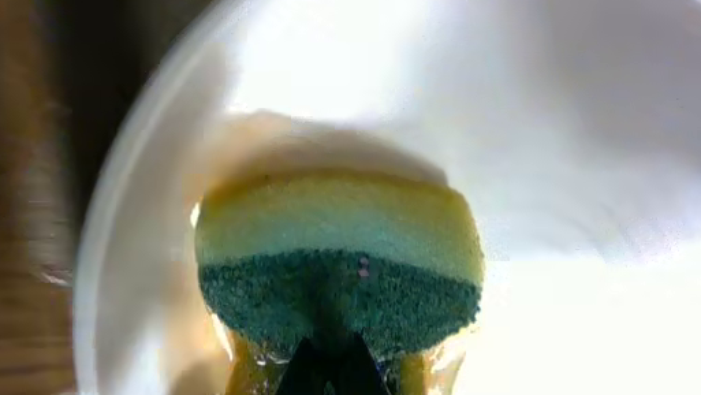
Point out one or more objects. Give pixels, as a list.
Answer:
- yellow-and-green sponge (338,263)

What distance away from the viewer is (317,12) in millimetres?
91

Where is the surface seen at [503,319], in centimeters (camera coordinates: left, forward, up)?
(-3.9, 11.4, -3.1)

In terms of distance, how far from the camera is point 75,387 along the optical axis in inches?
4.38

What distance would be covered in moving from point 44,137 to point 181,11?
0.042 meters

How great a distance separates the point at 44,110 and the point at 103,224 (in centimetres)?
2.9

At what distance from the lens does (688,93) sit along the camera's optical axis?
0.349 feet

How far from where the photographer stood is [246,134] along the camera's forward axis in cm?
9.7

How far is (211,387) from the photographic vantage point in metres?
0.105

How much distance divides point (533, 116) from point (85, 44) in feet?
0.329

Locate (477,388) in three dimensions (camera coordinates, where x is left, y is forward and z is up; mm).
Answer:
(-34, 118, -51)

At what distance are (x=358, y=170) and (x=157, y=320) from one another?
0.058 metres

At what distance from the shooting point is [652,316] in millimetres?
119

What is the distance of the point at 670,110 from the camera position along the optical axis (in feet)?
0.350

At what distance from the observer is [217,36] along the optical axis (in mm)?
91
